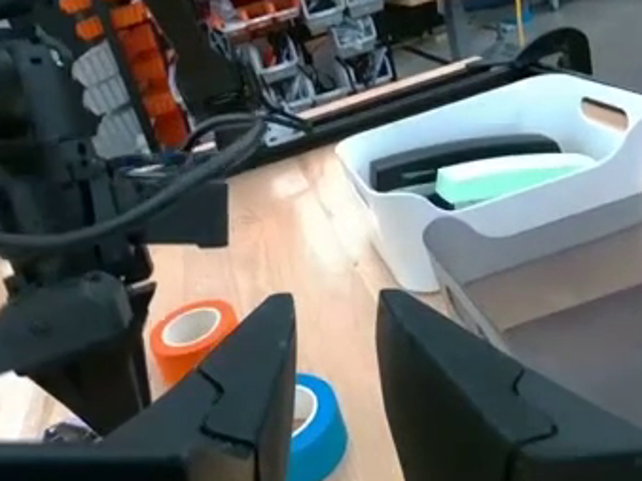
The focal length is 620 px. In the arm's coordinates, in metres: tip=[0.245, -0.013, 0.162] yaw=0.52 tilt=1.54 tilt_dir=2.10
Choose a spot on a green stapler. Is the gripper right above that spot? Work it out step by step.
Green stapler: pixel (499, 171)
Where the gripper would land: below the picture
Error right in the picture ≈ 0.118 m
Error up in the picture ≈ 0.324 m
Picture right, in the arm's axes = (cos(yaw), sin(yaw)) = (cos(0.52), sin(0.52)) = (0.868, 0.497)
Picture up, in the arm's axes = (-sin(yaw), cos(yaw)) = (-0.497, 0.868)
Move = error right * picture right + error up * picture up = 0.118 * (0.868, 0.497) + 0.324 * (-0.497, 0.868) = (-0.059, 0.340) m
Goal = tip + move = (0.245, -0.013) + (-0.059, 0.340) = (0.186, 0.327) m
Length of the move = sqrt((-0.059)^2 + 0.340^2) = 0.345 m
Lined up (within 0.02 m)? 0.345 >= 0.02, so no
